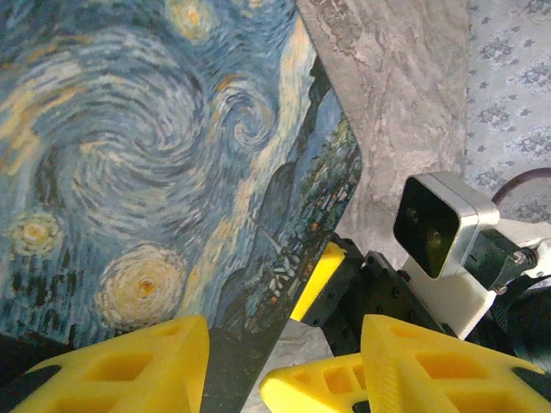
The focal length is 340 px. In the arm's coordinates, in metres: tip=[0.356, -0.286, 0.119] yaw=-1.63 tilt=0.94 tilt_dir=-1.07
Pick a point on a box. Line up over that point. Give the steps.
Box: at (129, 129)
Spot straight below the gripper: (224, 314)
Gap right in the image ≈ -0.032 m
Gap up in the image ≈ 0.054 m
Image right, in the arm's axes = (cos(yaw), sin(yaw)) = (cos(-1.63), sin(-1.63)) = (-0.059, -0.998)
Image up, in the arm's axes = (-sin(yaw), cos(yaw)) = (0.998, -0.059)
Move = gap right × image right + gap up × image up = -0.032 × (-0.059, -0.998) + 0.054 × (0.998, -0.059) = (0.056, 0.029) m
New position = tip + move = (0.356, -0.286) + (0.056, 0.029) = (0.412, -0.257) m
Length of the move = √(0.056² + 0.029²) = 0.063 m
Lined up already (within 0.02 m)? 0.063 ≥ 0.02, so no
